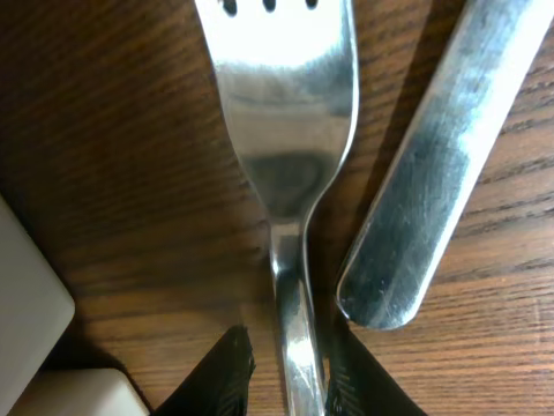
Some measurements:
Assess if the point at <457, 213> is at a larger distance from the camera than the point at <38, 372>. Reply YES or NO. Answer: NO
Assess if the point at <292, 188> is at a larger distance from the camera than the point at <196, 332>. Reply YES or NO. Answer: NO
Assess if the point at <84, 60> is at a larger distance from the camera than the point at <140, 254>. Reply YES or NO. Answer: NO
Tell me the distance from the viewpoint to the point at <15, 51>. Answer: I'd say 85 mm.
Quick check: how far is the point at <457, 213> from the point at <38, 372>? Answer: I get 157 mm.
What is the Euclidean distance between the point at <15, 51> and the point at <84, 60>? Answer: roughly 19 mm
